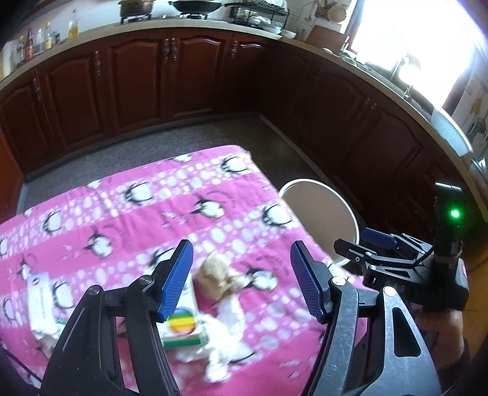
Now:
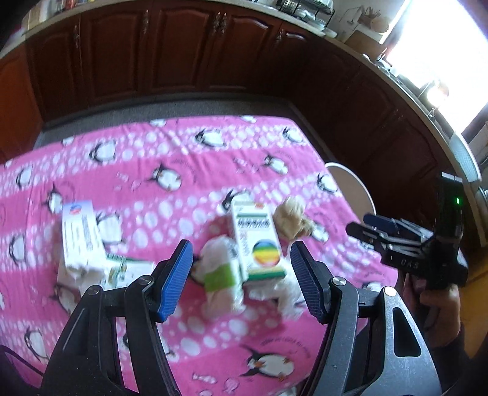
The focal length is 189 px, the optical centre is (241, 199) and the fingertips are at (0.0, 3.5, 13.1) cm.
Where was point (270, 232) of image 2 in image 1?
[187, 298]
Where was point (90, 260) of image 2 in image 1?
[44, 326]
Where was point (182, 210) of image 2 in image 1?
[114, 276]
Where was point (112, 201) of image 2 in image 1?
[62, 270]
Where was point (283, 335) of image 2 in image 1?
[219, 393]
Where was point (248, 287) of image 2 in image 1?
[173, 350]
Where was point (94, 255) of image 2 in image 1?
[46, 322]
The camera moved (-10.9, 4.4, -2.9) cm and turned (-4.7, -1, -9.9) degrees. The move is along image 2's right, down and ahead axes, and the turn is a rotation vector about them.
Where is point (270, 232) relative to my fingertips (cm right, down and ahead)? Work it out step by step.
Same point in image 1: (187, 298)
Lens distortion: too large to triangulate
Estimated depth ~ 22.2 cm
Right of the camera ~ 3.5 cm
Down from the camera ~ 4.0 cm
From the fingertips = (right, down, depth) - fingertips = (3.5, 4.0, 22.2) - (0.0, 3.5, 13.1) = (3.5, 0.5, 9.1) cm
If I closed now, would that point be between the fingertips? no
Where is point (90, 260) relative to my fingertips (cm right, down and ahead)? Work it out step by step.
Same point in image 1: (44, 326)
Lens distortion: too large to triangulate
Estimated depth ~ 12.1 cm
Right of the camera ~ -13.4 cm
Down from the camera ~ 5.4 cm
From the fingertips = (right, down, depth) - fingertips = (-13.4, 5.4, 12.1) - (0.0, 3.5, 13.1) = (-13.4, 1.9, -1.0) cm
If I closed now, would that point be between the fingertips? no
